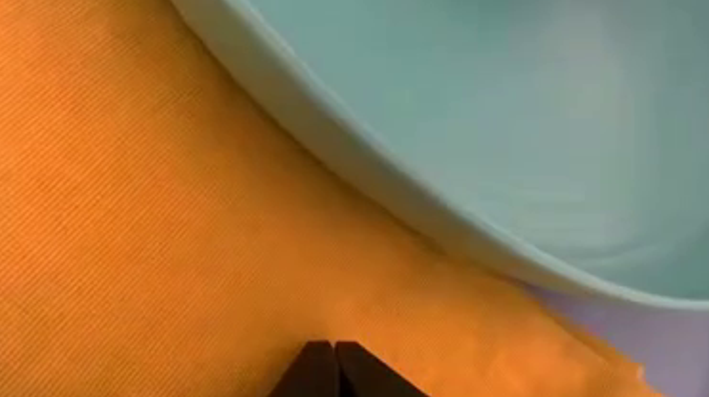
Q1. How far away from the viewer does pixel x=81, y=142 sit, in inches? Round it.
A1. 4

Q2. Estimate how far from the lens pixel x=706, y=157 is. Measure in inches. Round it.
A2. 7

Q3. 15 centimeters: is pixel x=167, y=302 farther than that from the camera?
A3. Nope.

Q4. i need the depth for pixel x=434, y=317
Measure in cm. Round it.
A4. 12

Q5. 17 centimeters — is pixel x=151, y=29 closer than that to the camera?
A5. Yep.

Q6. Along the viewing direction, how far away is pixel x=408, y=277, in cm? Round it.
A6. 12

